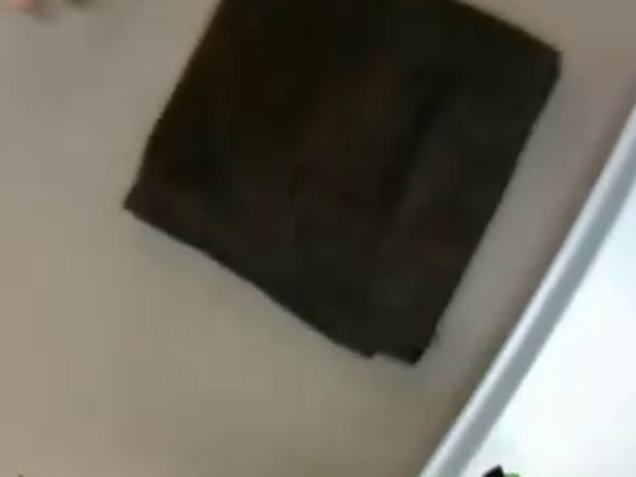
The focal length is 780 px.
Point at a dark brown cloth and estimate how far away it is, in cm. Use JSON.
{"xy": [346, 136], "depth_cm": 34.5}
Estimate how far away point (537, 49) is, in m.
0.33
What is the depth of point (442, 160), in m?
0.33
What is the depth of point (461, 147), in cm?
33.2
